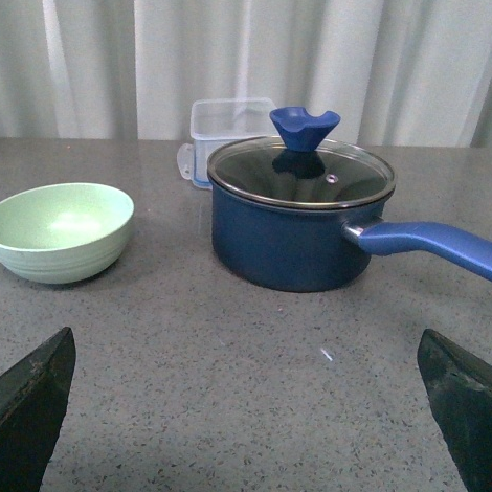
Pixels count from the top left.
Sideways distance, fingertips to the dark navy pot at (300, 219)?
1: right by 0.07 m
2: left by 0.07 m
Answer:
1
Sideways distance, fingertips to the long blue handle at (455, 256)?
1: left by 0.15 m
2: right by 0.15 m
Answer:
2
How much approach distance remains between the fingertips and the long blue handle at (455, 256)?
1: 0.24 m
2: 0.14 m
Answer:
2
Along the tool's pointing axis, how far past the tip is the dark navy pot at (300, 219)?
1: 0.64 m
2: 0.37 m
3: 0.22 m
Answer:
3
